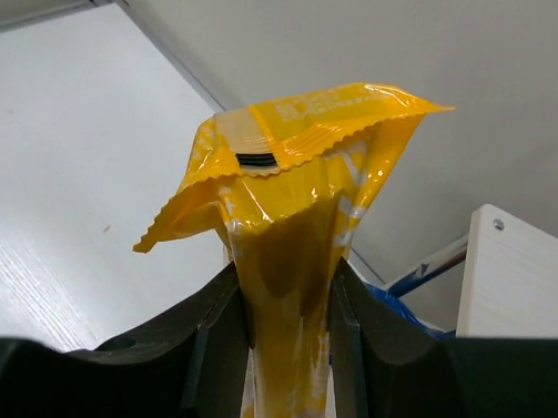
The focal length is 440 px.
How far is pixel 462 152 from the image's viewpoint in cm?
51.7

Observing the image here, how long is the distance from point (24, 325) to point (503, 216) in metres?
0.58

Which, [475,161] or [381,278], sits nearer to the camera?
[475,161]

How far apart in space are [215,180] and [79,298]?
0.58 metres

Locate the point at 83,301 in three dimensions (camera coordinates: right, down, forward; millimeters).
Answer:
(-265, 125, 607)

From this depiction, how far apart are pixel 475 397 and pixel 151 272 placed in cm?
65.7

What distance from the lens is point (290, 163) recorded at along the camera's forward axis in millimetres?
105

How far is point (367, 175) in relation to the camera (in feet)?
0.38

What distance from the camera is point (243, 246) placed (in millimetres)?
104

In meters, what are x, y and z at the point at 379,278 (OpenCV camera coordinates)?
(0.181, 0.125, 0.769)

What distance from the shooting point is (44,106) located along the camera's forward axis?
728 mm

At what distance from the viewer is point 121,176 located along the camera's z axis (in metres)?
0.71

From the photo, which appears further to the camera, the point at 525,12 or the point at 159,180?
the point at 159,180

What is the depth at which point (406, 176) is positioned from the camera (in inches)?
23.80

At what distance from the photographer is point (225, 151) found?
110 millimetres

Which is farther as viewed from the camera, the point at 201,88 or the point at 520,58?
the point at 201,88

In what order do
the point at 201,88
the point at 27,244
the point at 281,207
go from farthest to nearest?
the point at 201,88 → the point at 27,244 → the point at 281,207

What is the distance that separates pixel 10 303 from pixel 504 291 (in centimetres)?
58.6

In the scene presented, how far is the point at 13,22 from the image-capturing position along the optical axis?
0.81 meters

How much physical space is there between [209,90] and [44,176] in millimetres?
329

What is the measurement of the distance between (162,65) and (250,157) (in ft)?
2.64

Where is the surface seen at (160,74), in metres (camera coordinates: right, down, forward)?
(-0.221, -0.251, 0.827)

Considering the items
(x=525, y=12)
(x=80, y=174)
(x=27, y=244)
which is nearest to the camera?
(x=525, y=12)
